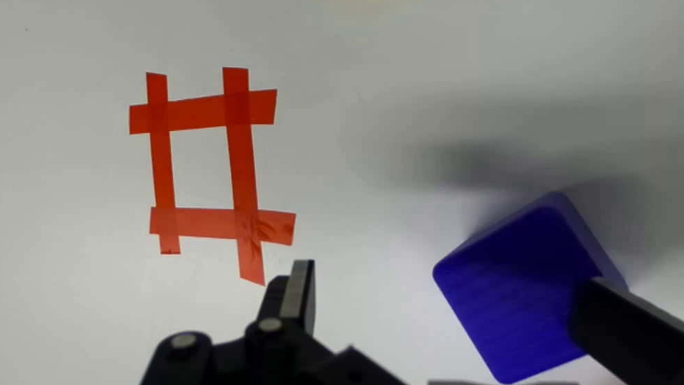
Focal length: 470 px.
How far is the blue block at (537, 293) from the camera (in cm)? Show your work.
Actual size ≈ 5.1 cm
Opposite edges: (495, 224), (577, 358)
Size in pixels = √((577 - 495)² + (358 - 224)²) = 157 px
Distance = focal length · actual size / size in pixels = 470 · 5.1 / 157 = 15.3 cm
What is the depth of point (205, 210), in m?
0.291
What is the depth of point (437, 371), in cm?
23.4
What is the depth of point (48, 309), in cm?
39.4
